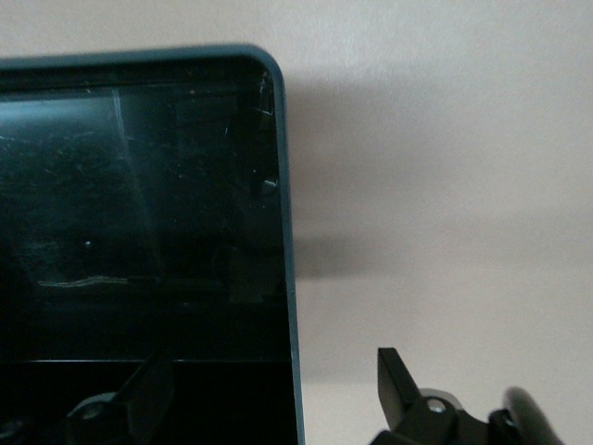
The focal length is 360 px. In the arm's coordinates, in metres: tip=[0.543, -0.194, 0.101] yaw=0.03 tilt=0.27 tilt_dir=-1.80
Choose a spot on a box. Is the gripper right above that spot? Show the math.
Box: pixel (146, 238)
Spot straight below the gripper: (292, 253)
Offset right in the image ~ -0.107 m
Offset up in the image ~ 0.011 m
Image right, in the arm's axes = (cos(yaw), sin(yaw)) = (cos(0.03), sin(0.03)) = (1.000, 0.030)
Image up, in the arm's axes = (-sin(yaw), cos(yaw)) = (-0.030, 1.000)
Move = offset right * image right + offset up * image up = -0.107 * (1.000, 0.030) + 0.011 * (-0.030, 1.000) = (-0.107, 0.008) m
New position = tip + move = (0.543, -0.194) + (-0.107, 0.008) = (0.436, -0.186) m
Distance to move = sqrt((-0.107)**2 + 0.008**2) = 0.107 m
Lined up (within 0.02 m)? 0.107 >= 0.02, so no
